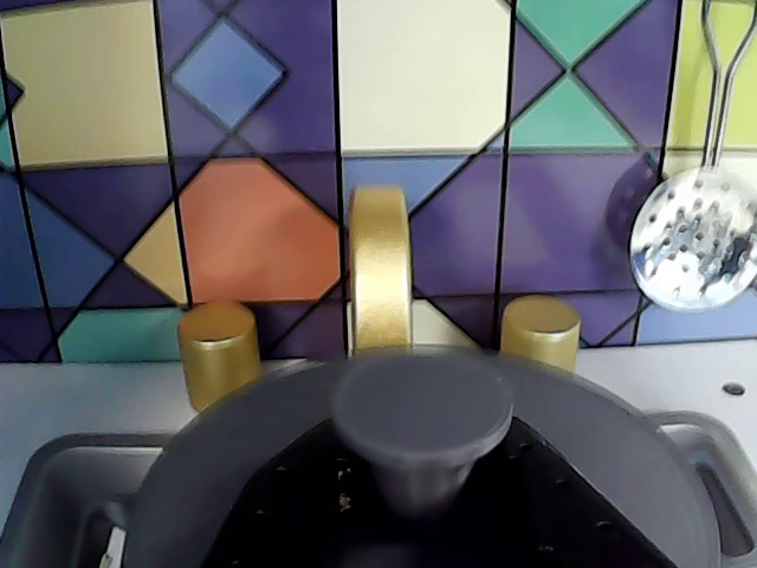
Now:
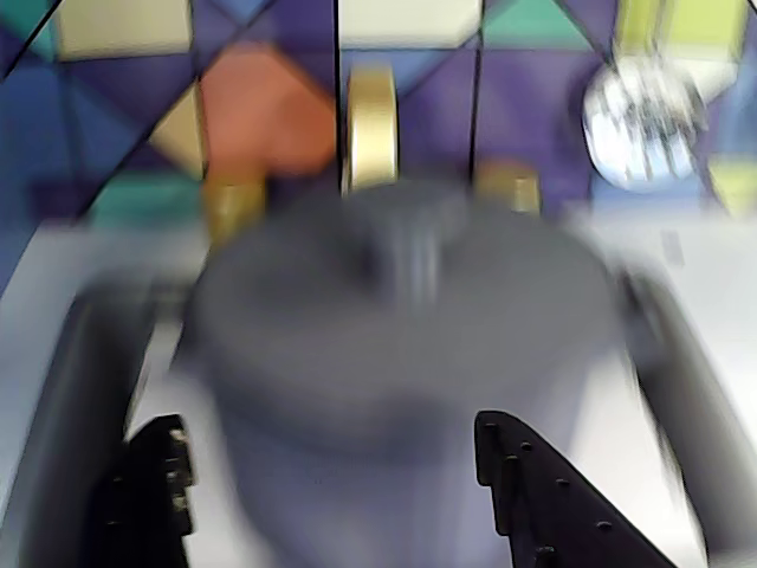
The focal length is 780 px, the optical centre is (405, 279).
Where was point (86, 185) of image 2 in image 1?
[56, 311]
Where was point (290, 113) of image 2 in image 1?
[286, 230]
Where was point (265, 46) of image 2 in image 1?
[257, 153]
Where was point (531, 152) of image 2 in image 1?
[566, 272]
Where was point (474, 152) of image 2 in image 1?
[501, 276]
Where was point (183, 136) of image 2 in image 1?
[164, 258]
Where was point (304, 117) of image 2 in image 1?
[302, 236]
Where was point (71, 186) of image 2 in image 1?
[37, 313]
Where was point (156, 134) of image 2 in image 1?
[133, 255]
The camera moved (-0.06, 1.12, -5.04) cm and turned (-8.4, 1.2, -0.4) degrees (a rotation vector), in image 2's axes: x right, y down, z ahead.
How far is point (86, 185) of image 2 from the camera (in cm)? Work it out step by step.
Same point in image 1: (56, 311)
Lens distortion: too large to triangulate
Estimated depth ≈ 35.3 cm
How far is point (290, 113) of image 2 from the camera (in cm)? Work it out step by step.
Same point in image 1: (286, 230)
Lens distortion: small
With the camera's turn undone = (286, 230) rotated by (8.4, -1.2, 0.4) degrees = (267, 112)
Shift in x = 267 - 290 = -23 px
Pixels from centre = 267 - 405 = -138 px
Depth = (focal length * move right - pixels from centre * move ahead) / shift = (780 * (-0.06) - (-138) * (-5.04)) / (-23) = (-46.8 - 695.52) / (-23) = -742.32 / (-23) = 32.3 cm
